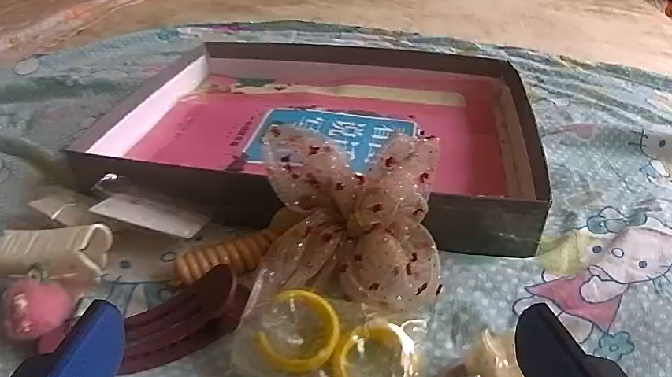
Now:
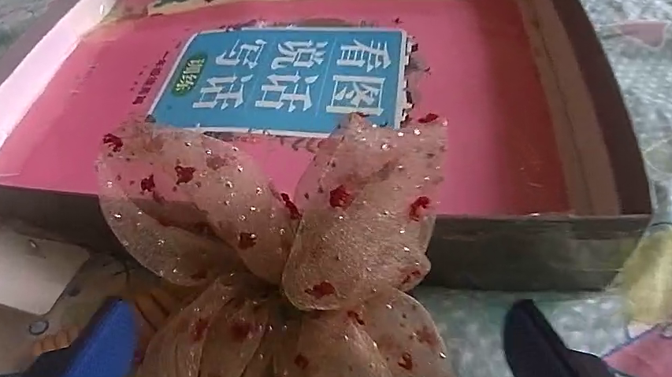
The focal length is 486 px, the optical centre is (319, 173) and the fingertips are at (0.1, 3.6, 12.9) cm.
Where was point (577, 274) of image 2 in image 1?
[508, 240]
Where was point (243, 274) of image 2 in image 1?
[331, 210]
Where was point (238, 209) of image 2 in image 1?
[336, 171]
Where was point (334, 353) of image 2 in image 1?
[376, 249]
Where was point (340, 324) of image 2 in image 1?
[380, 235]
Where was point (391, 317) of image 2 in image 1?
[408, 233]
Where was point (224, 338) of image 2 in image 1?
[317, 241]
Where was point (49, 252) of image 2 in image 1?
[183, 213]
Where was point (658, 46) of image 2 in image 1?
[589, 138]
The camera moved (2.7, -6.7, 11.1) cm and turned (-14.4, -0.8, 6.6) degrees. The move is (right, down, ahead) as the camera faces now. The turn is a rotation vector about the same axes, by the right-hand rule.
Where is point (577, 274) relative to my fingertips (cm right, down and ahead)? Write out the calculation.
In image 1: (508, 240)
Lens distortion: large, but it has little effect on this depth
Without the rotation = (508, 240) rotated by (14.4, 0.8, -6.6) degrees = (516, 95)
Parallax in y = 95 - 274 = -179 px
Pixels from centre = 95 - 173 = -78 px
Depth = (focal length * move down - pixels from centre * move ahead) / parallax = (486 * (-6.7) - (-78) * 11.1) / (-179) = (-3256.2 - (-865.8)) / (-179) = -2390.4 / (-179) = 13.4 cm
Right of the camera ~ 8.1 cm
Down from the camera ~ 3.2 cm
Offset = (right, down, depth) - fingertips = (8.1, 3.2, 13.4) - (0.1, 3.6, 12.9) = (8.0, -0.4, 0.5) cm
Between the fingers? no
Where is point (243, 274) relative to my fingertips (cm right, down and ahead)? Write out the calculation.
In image 1: (331, 210)
Lens distortion: small
Without the rotation = (331, 210) rotated by (14.4, 0.8, -6.6) degrees = (335, 85)
Parallax in y = 85 - 274 = -189 px
Pixels from centre = 85 - 173 = -88 px
Depth = (focal length * move down - pixels from centre * move ahead) / parallax = (486 * (-6.7) - (-88) * 11.1) / (-189) = (-3256.2 - (-976.8)) / (-189) = -2279.4 / (-189) = 12.1 cm
Right of the camera = (x - centre x) * depth / focal length = (243 - 319) * 12.1 / 486 = -1.9 cm
Down from the camera = (y - centre y) * depth / focal length = (274 - 173) * 12.1 / 486 = 2.5 cm
Offset = (right, down, depth) - fingertips = (-1.9, 2.5, 12.1) - (0.1, 3.6, 12.9) = (-2.0, -1.1, -0.8) cm
Between the fingers? maybe
